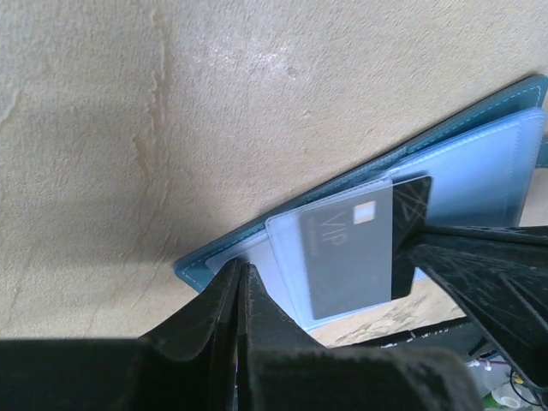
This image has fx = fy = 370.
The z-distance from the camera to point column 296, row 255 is one hundred fifty-seven millimetres.
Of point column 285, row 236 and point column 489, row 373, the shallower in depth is point column 285, row 236.
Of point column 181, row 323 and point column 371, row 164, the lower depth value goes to point column 181, row 323.
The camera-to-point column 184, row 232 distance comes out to one hundred thirty-two millimetres.
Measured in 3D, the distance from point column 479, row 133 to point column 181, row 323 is one hundred twenty-three millimetres.
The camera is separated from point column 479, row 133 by one hundred thirty-seven millimetres.
